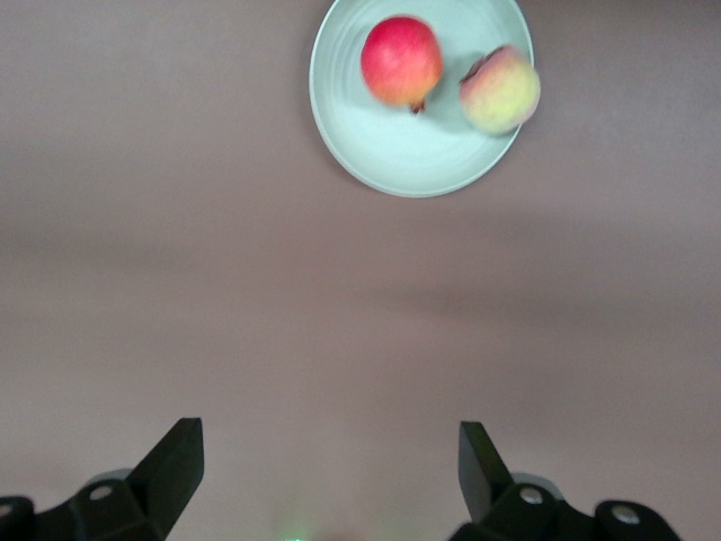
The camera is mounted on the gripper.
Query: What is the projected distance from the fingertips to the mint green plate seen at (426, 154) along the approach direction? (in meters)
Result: 0.336 metres.
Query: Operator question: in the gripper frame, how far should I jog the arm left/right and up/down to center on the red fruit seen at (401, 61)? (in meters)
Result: 0.048 metres right / 0.222 metres up.
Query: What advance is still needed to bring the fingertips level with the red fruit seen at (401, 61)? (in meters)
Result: 0.255 metres.
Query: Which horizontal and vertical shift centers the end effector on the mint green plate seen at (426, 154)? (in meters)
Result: 0.083 metres right / 0.151 metres up.
